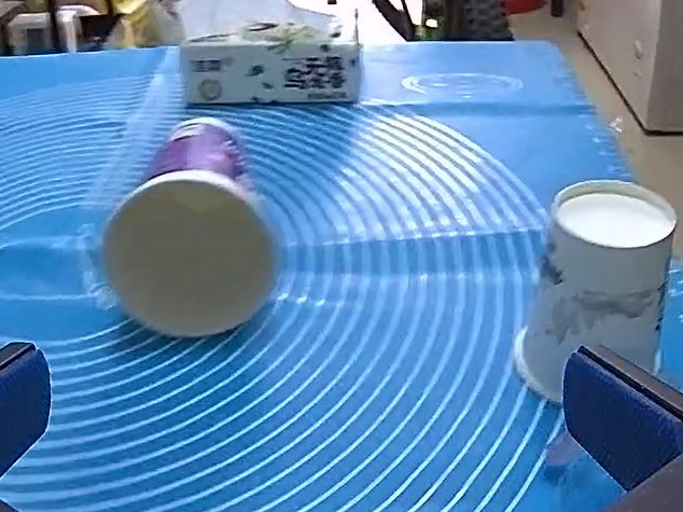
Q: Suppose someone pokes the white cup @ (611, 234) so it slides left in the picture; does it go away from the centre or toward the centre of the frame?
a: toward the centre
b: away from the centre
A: a
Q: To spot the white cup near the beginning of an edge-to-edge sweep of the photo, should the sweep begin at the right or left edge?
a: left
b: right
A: b
